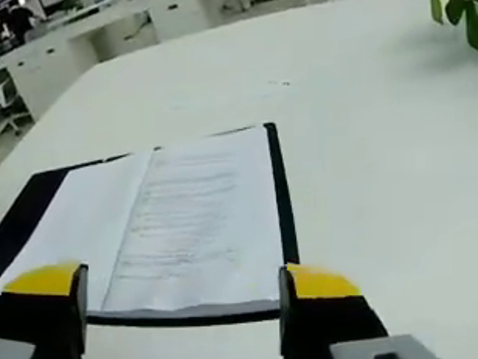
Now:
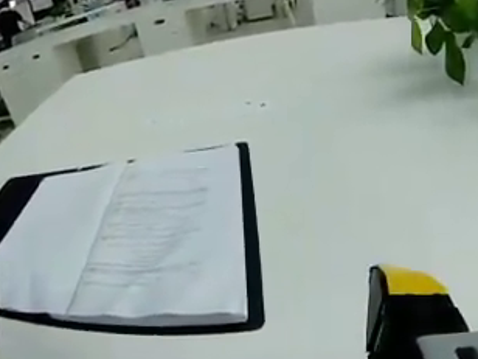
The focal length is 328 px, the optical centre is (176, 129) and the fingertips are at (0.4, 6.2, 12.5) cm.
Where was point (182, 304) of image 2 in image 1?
[221, 293]
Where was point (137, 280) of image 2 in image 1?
[173, 271]
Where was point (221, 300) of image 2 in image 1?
[261, 287]
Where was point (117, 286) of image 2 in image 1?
[152, 279]
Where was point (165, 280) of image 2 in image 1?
[202, 270]
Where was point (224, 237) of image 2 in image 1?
[259, 221]
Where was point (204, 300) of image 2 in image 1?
[244, 288]
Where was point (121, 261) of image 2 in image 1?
[155, 253]
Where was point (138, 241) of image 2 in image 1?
[171, 231]
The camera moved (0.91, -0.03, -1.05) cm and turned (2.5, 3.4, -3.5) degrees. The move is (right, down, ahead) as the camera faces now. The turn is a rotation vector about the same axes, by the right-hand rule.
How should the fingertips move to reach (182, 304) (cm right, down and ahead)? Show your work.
Match in image 1: (221, 293)
Lens distortion: too large to triangulate
Depth: about 27.8 cm
Right of the camera: about 0.6 cm
Down from the camera: about 16.4 cm
From the fingertips = (right, down, depth) - fingertips = (0.6, 16.4, 27.8) - (0.4, 6.2, 12.5) = (0.2, 10.2, 15.3) cm
Between the fingers? no
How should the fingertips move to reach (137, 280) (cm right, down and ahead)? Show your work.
Match in image 1: (173, 271)
Lens distortion: too large to triangulate
Depth: about 32.0 cm
Right of the camera: about -4.1 cm
Down from the camera: about 15.9 cm
From the fingertips = (right, down, depth) - fingertips = (-4.1, 15.9, 32.0) - (0.4, 6.2, 12.5) = (-4.5, 9.7, 19.5) cm
Between the fingers? no
